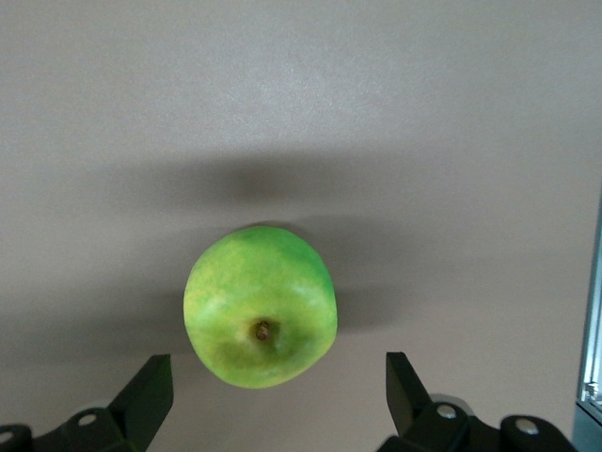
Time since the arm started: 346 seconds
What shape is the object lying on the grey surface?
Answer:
It is roughly round.
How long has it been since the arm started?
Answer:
It has been 346 seconds since the arm started.
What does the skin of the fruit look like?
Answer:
It is smooth and slightly shiny, with faint pale speckles.
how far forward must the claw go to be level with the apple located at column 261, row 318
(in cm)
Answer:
Moving straight along its axis, the tool tip reaches the level of the apple located at column 261, row 318 after 1.0 cm.
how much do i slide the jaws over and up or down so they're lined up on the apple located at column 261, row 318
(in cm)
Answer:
Aiming the tool tip at the apple located at column 261, row 318 without moving forward requires 0.9 cm to the left and 1.6 cm up.
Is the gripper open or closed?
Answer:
The gripper is open, with its two black fingers spread apart.
